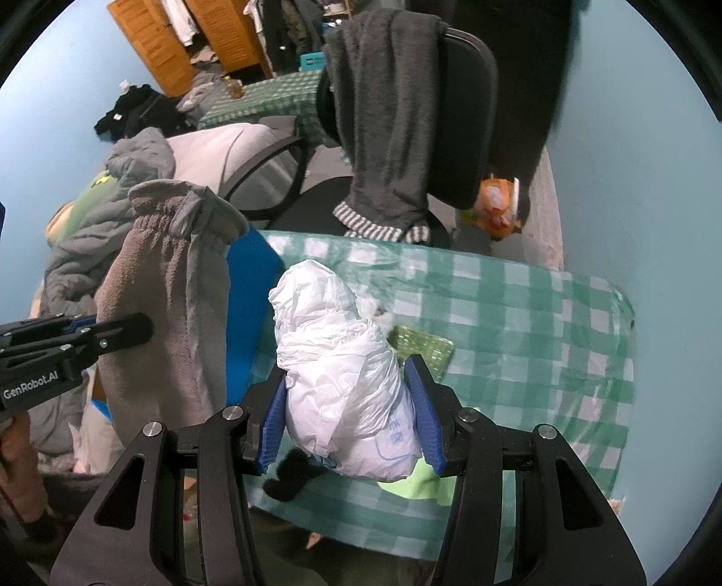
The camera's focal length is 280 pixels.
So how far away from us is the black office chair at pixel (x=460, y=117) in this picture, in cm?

37.8

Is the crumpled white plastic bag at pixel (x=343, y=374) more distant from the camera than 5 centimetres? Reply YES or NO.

YES

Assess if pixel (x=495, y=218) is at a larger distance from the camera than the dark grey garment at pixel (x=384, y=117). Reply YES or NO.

YES

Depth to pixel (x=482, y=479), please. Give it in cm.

4.8

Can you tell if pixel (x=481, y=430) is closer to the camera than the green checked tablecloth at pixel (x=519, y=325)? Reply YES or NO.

YES

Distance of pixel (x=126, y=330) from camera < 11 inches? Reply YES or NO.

YES

